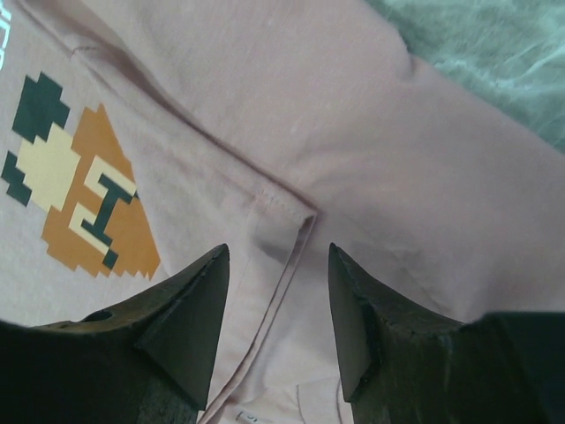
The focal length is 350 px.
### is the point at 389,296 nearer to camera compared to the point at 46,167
Yes

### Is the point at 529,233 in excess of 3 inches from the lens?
Yes

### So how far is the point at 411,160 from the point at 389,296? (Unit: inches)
~2.9 inches

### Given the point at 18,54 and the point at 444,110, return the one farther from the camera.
The point at 18,54

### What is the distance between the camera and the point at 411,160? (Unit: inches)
~5.6 inches

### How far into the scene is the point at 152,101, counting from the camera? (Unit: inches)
~6.3 inches

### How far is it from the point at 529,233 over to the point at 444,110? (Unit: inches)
~2.4 inches

